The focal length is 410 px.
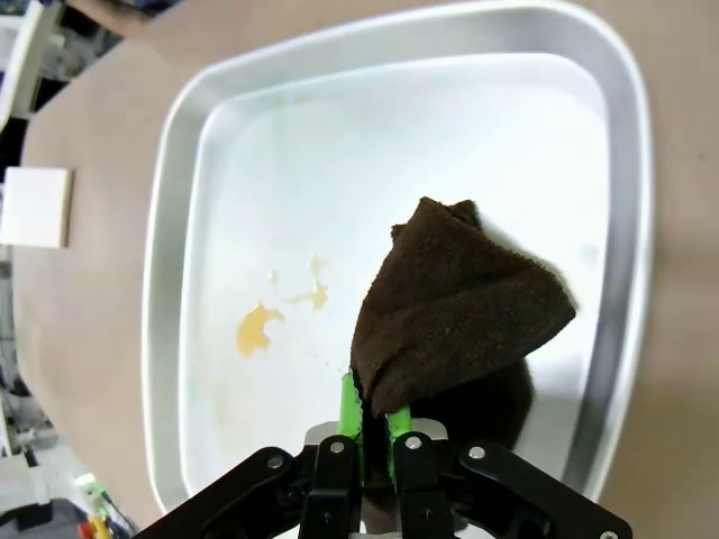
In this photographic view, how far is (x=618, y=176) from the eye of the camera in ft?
0.465

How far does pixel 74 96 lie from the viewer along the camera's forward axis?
1.597 feet

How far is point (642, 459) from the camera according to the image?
5.20 inches

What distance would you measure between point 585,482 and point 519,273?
9.0cm

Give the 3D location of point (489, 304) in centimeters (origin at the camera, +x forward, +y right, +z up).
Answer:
(12.9, 4.2, -0.9)

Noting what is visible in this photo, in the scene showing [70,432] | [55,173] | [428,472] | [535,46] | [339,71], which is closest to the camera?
[428,472]

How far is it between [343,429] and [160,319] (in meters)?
0.221

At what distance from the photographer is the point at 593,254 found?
0.149 metres

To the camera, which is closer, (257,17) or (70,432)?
(257,17)

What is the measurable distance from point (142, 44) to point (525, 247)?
44.7cm

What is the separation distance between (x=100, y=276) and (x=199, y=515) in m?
0.398

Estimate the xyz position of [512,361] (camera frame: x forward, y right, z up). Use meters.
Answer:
(0.132, 0.052, -0.028)

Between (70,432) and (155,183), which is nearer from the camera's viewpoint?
(155,183)

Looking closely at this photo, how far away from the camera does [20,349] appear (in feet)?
2.235

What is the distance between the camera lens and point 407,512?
74 mm

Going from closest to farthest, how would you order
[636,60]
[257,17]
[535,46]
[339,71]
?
[636,60] → [535,46] → [339,71] → [257,17]

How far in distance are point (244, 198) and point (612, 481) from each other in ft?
0.846

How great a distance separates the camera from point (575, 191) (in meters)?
0.152

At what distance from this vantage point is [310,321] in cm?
22.5

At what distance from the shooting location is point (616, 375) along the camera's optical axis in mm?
130

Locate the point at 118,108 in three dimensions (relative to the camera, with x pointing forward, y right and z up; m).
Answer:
(0.379, -0.271, 0.190)

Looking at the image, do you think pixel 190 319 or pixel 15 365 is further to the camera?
pixel 15 365

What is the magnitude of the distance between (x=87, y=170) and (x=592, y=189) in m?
0.523
